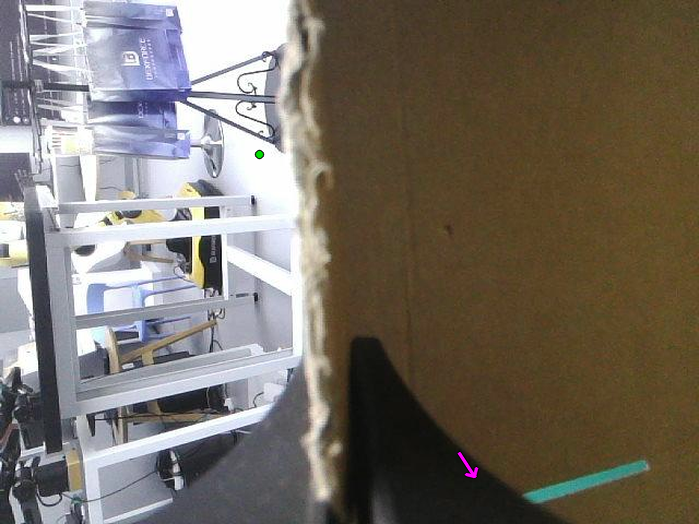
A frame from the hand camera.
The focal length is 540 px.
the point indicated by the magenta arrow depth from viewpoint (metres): 0.07
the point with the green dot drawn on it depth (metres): 2.96
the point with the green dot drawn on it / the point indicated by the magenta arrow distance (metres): 2.97
